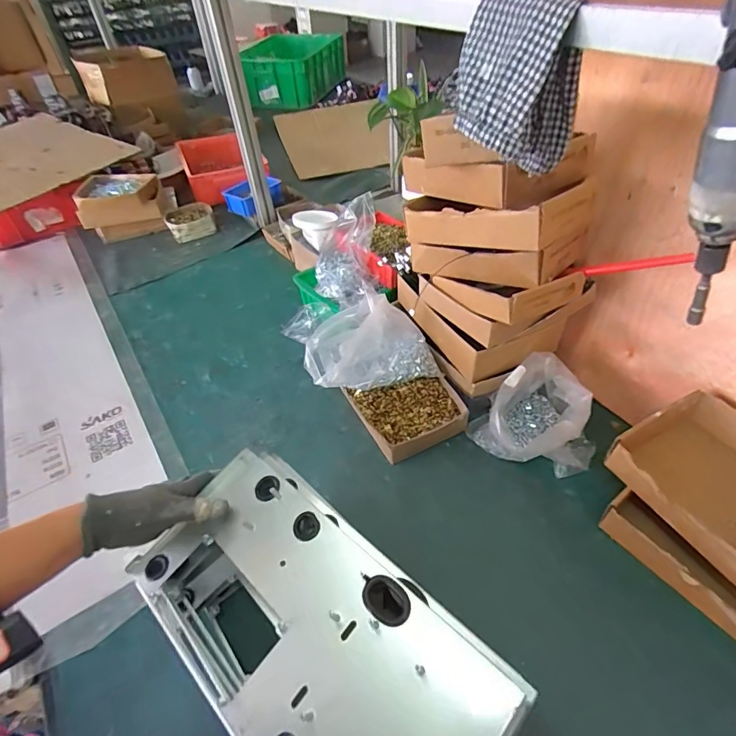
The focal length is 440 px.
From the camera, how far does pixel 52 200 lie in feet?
3.90

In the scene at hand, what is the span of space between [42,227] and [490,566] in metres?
1.44

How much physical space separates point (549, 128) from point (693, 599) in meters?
0.53

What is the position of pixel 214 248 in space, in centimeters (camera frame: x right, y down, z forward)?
(-41.1, -32.0, 118.0)

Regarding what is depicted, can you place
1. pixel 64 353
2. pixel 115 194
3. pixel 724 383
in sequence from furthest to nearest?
pixel 115 194
pixel 64 353
pixel 724 383

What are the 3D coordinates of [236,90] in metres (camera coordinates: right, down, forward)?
(-0.309, -0.653, 1.036)

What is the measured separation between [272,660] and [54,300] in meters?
1.01

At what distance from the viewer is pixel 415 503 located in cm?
63.6

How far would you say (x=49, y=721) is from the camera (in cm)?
47.9

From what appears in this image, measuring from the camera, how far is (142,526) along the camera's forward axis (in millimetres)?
430

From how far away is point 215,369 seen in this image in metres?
0.86

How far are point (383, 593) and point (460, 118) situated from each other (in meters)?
0.44

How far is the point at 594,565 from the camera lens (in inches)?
21.88

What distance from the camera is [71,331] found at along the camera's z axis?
0.94 meters

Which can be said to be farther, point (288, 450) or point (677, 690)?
point (288, 450)

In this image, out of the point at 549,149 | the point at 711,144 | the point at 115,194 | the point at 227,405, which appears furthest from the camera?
the point at 115,194

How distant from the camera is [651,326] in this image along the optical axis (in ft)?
2.23

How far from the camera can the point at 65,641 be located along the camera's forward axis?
52.7cm

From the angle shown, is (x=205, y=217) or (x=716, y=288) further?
(x=205, y=217)

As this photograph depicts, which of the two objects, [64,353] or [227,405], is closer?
[227,405]

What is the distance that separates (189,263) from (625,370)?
39.40 inches

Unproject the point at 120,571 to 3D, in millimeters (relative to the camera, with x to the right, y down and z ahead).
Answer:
(-320, 263, 571)

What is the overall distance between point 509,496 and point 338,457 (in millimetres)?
259
